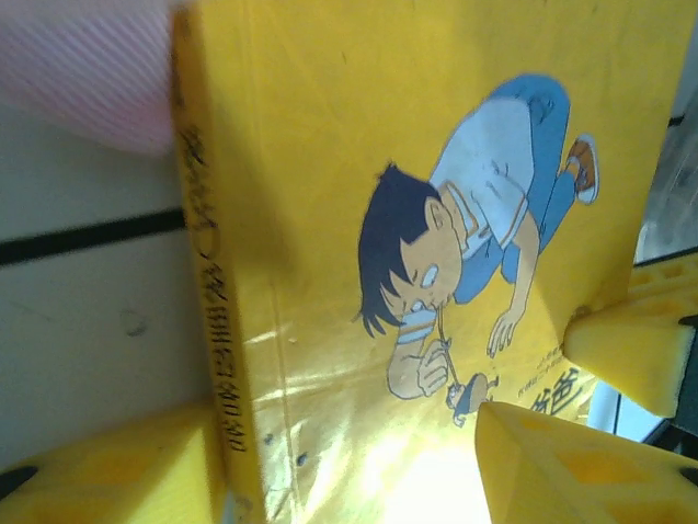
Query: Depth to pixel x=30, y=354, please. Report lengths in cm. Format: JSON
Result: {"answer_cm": 7.1}
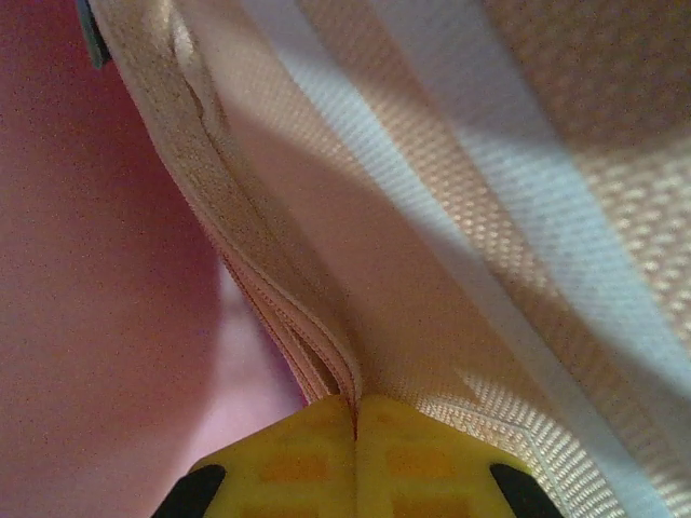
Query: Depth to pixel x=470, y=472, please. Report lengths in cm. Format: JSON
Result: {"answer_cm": 6.1}
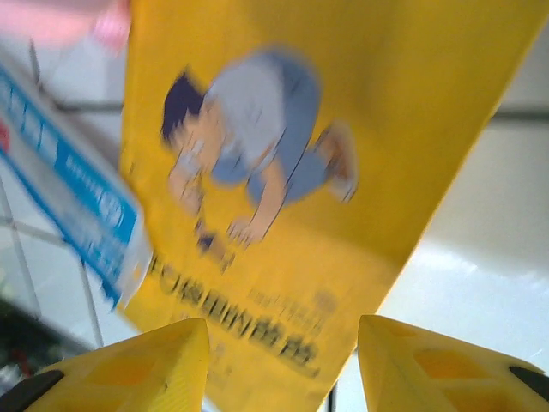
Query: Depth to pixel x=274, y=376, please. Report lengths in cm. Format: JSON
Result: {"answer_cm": 16.1}
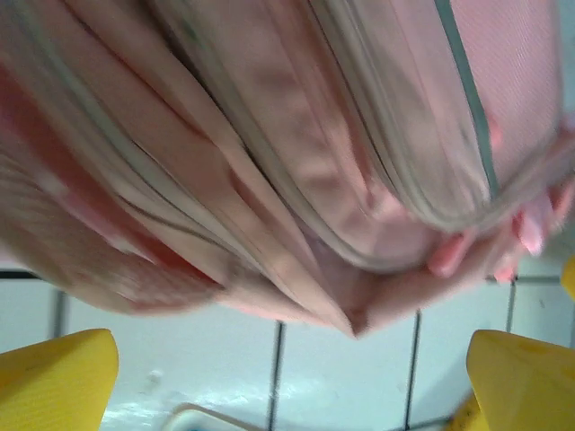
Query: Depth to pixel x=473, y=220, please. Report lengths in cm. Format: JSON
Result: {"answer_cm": 15.7}
